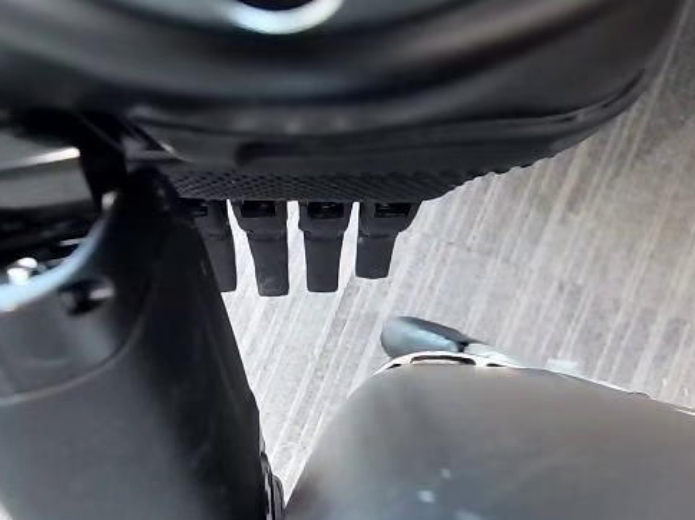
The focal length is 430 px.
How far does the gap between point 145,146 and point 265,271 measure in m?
0.104

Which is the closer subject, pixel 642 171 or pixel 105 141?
pixel 105 141

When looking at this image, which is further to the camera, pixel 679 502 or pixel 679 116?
pixel 679 116

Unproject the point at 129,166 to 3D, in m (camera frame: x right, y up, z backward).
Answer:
(-0.031, 0.013, -0.059)

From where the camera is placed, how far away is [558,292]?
626mm

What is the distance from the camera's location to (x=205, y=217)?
0.124m

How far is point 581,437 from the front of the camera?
0.102m

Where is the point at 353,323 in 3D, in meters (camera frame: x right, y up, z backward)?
(0.007, -0.094, -0.655)

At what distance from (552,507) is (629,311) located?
629mm

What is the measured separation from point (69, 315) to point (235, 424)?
0.124ft

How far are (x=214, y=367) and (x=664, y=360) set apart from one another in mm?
703

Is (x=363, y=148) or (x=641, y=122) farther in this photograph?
(x=641, y=122)

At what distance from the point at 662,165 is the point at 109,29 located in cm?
73.8

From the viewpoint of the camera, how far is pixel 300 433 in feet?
2.149

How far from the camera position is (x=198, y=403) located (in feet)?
0.202

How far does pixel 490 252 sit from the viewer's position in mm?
638

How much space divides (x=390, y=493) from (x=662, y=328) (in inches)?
26.10

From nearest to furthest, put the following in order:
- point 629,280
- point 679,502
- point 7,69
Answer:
1. point 7,69
2. point 679,502
3. point 629,280

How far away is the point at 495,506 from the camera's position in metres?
0.083

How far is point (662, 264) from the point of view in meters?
0.613

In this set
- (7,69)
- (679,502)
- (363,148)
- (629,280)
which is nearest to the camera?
(7,69)

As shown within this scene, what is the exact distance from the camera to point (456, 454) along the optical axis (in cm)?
9.4

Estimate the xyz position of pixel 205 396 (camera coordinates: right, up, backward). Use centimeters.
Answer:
(-2.1, -2.0, -6.3)
